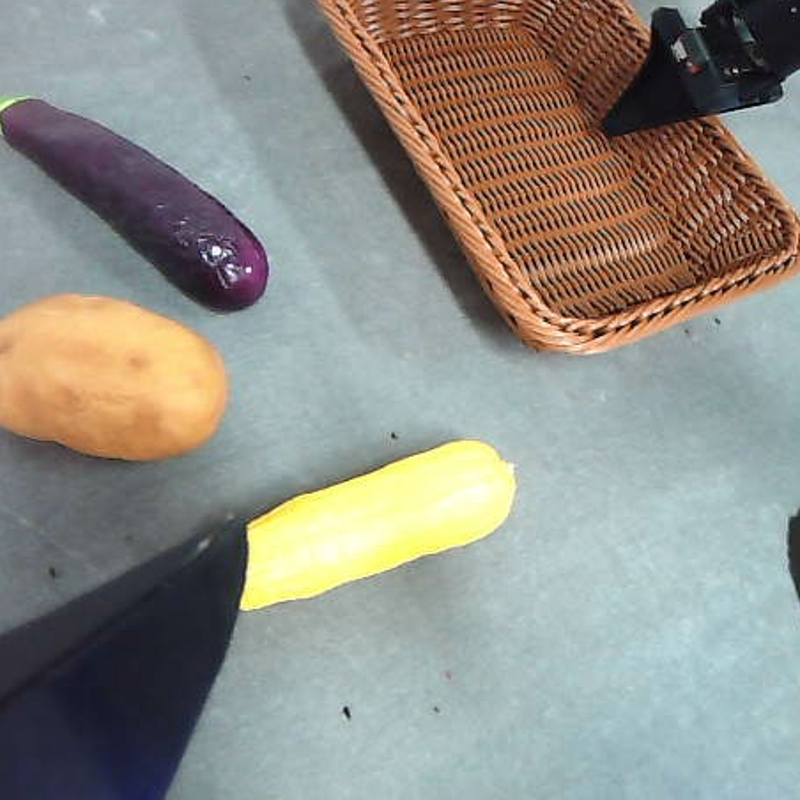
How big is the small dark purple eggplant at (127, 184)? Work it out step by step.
Actual size ≈ 15.5 cm
Edge pixels: (26, 98), (258, 295)
Size in pixels = √((258 − 26)² + (295 − 98)²) = 304 px
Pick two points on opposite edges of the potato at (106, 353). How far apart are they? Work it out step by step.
Actual size ≈ 6.0 cm
Edge pixels: (79, 451), (121, 301)
Size in pixels = √((121 − 79)² + (451 − 301)²) = 156 px
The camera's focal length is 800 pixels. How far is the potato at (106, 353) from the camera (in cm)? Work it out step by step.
Distance from the camera = focal length × actual size ÷ size in pixels = 800 × 6.0 ÷ 156 = 30.8 cm
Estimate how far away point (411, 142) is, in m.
0.406
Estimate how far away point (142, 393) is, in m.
0.304
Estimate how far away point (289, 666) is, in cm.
32.1
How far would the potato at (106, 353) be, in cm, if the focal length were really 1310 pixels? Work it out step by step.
Distance from the camera = focal length × actual size ÷ size in pixels = 1310 × 6.0 ÷ 156 = 50.4 cm
